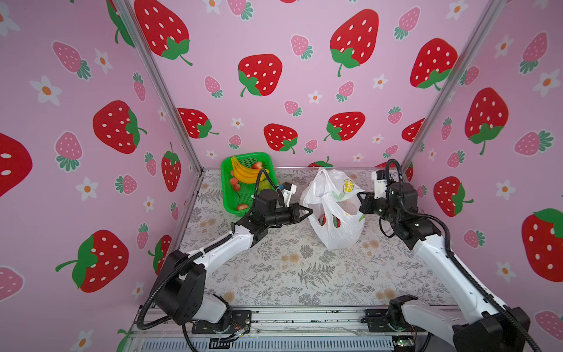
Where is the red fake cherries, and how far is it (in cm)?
(234, 181), 113.3 cm
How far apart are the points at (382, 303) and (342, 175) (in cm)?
49.8
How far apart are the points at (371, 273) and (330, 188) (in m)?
0.388
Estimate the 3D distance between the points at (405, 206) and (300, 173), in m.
0.711
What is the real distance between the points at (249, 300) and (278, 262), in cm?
17.8
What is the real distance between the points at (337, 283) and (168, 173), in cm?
87.6
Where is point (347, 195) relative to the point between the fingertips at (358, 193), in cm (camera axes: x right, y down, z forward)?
-3.5, 0.8, 0.9
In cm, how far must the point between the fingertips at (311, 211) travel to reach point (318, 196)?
6.2
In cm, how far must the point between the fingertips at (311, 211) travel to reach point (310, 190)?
7.7
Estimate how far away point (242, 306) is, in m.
0.800
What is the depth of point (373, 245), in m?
0.945
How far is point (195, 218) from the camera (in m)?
1.032
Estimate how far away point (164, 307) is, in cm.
43.5
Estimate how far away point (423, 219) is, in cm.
57.2
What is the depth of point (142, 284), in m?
0.794
